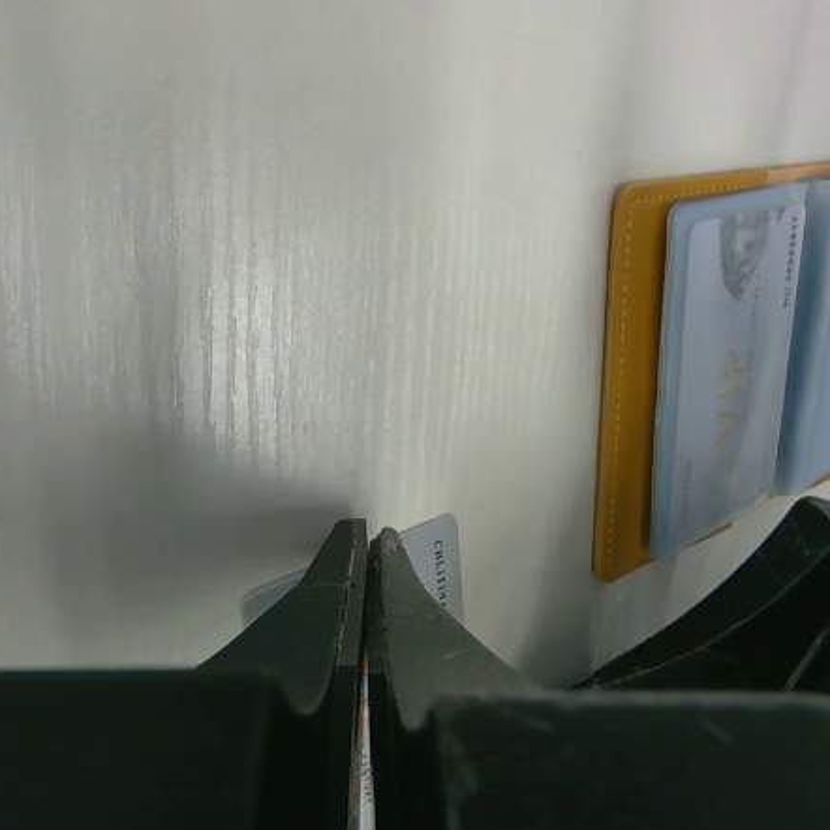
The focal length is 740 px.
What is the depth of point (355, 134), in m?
0.127
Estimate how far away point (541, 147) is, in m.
0.151
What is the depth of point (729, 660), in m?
0.184
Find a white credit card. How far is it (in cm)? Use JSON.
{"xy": [735, 245], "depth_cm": 18.3}
